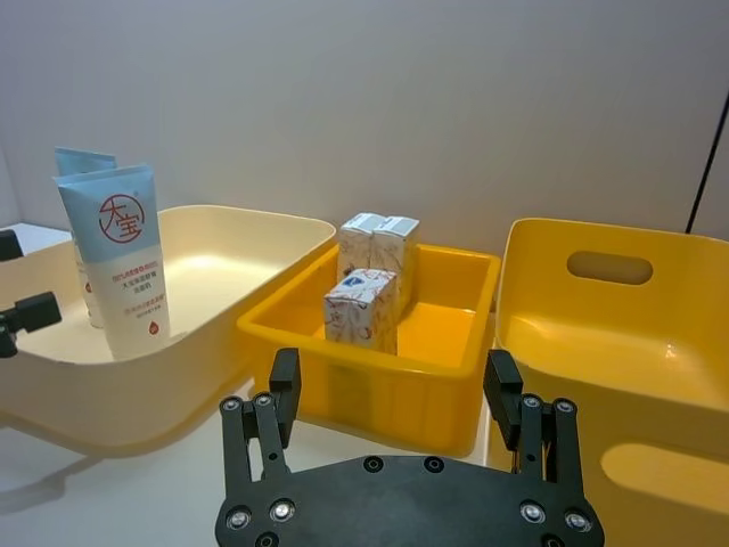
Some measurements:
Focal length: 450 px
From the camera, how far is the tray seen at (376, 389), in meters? 0.31
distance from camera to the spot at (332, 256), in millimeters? 475
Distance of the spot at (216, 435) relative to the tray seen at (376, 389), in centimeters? 12
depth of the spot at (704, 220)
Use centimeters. 42
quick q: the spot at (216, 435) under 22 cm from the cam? no
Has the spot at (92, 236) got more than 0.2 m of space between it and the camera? yes
